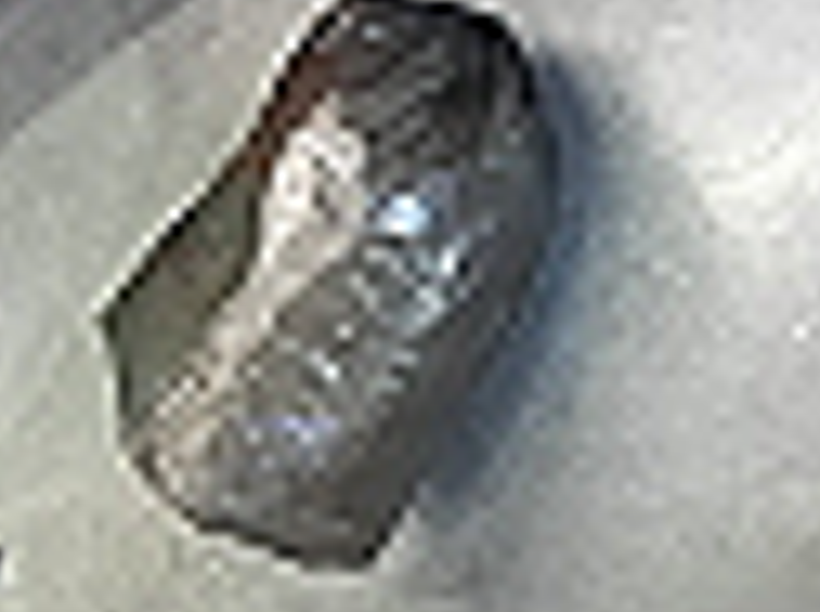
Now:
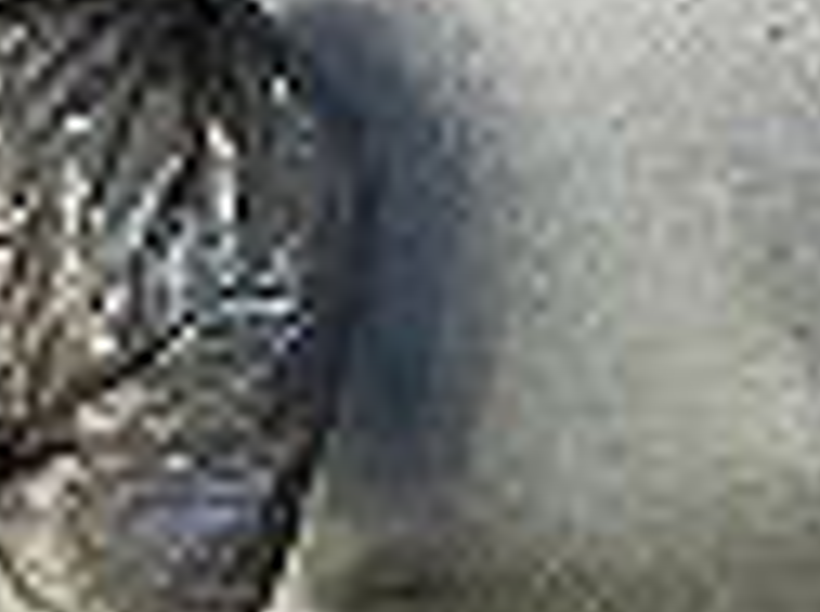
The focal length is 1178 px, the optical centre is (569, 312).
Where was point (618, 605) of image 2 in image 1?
out of view
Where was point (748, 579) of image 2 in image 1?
out of view
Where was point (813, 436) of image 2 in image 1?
out of view
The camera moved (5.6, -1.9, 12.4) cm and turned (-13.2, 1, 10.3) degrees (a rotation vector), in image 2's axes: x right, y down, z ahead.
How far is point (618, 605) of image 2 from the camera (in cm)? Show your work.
Same point in image 1: out of view, so can't triangulate
Estimated depth ≈ 67.6 cm
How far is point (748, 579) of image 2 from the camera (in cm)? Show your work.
Same point in image 1: out of view, so can't triangulate
Estimated depth ≈ 62.2 cm
